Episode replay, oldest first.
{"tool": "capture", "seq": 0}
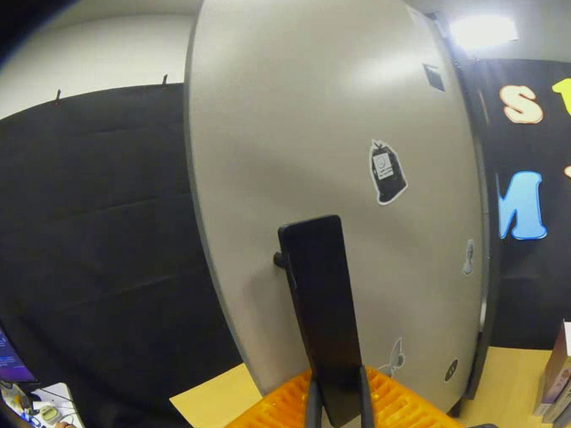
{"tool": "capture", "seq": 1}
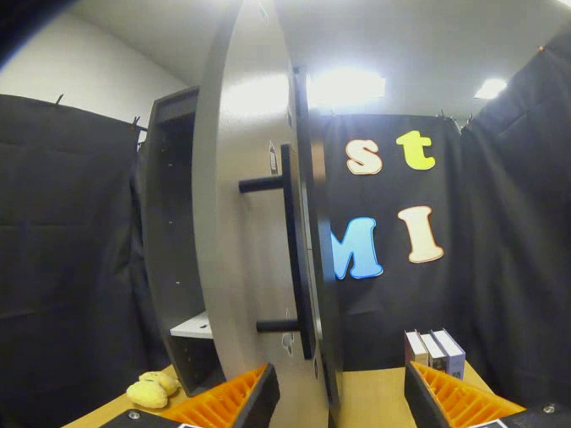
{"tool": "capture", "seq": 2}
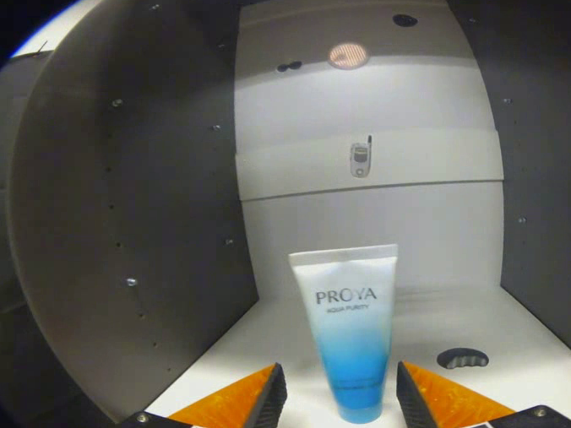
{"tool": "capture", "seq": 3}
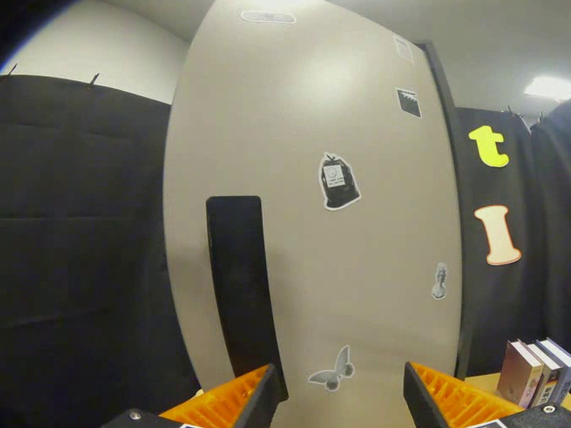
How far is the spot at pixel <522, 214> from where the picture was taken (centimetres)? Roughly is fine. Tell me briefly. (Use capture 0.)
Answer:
Estimated at 79 centimeters.
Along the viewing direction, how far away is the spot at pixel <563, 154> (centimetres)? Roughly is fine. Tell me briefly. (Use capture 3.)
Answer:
71 centimeters.
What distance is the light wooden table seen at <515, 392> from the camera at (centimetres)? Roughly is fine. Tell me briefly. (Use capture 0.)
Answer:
Its depth is about 33 centimeters.
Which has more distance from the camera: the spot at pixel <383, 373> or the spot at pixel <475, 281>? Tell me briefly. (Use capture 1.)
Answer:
The spot at pixel <475, 281> is further.
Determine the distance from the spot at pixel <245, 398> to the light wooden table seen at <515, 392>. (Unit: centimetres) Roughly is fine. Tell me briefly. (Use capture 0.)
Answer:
That's roughly 74 centimeters.
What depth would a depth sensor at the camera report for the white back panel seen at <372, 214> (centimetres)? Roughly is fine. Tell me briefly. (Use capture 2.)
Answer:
The depth is 31 centimeters.
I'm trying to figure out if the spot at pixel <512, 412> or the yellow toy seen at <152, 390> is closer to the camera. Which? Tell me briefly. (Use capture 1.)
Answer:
That would be the spot at pixel <512, 412>.
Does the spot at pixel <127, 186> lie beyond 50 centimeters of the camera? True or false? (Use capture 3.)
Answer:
true
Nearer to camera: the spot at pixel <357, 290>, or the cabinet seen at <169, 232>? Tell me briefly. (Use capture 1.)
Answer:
The cabinet seen at <169, 232> is the nearer one.
